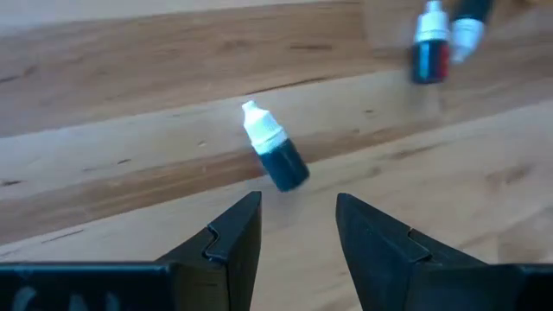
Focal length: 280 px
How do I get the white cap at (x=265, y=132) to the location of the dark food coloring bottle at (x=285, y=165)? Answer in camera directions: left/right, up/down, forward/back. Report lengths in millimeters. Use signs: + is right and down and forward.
[10, 16, 4]
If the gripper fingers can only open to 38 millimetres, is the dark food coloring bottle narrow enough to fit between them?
yes
